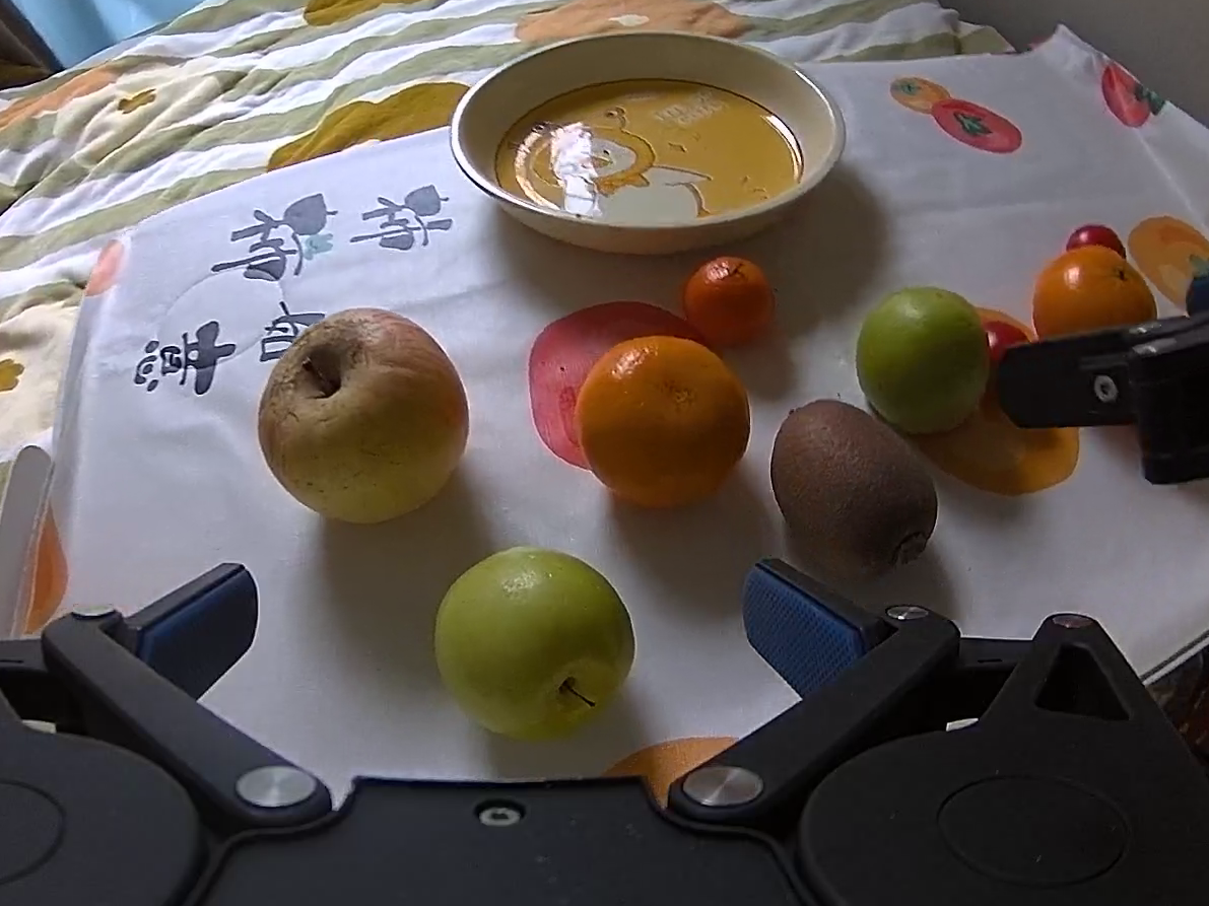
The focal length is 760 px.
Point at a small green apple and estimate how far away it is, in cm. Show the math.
Location: (533, 644)
Opposite edges: (457, 701), (608, 581)
Apparent size = √((608 - 457)² + (701 - 581)²) = 193 px
Physical size ≈ 5.3 cm
Distance from the camera = focal length × physical size / apparent size = 760 × 5.3 / 193 = 20.9 cm
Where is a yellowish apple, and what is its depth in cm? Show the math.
Location: (362, 416)
Opposite edges: (293, 497), (435, 341)
Apparent size = √((435 - 293)² + (497 - 341)²) = 211 px
Physical size ≈ 7.0 cm
Distance from the camera = focal length × physical size / apparent size = 760 × 7.0 / 211 = 25.2 cm
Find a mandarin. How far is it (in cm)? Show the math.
Location: (728, 301)
Opposite edges: (707, 261), (749, 344)
Apparent size = √((749 - 707)² + (344 - 261)²) = 93 px
Physical size ≈ 3.7 cm
Distance from the camera = focal length × physical size / apparent size = 760 × 3.7 / 93 = 30.2 cm
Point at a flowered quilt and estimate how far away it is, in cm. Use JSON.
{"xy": [5, 152], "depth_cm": 94.1}
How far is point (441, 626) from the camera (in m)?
0.21
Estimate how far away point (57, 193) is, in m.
0.90
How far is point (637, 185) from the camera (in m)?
0.37
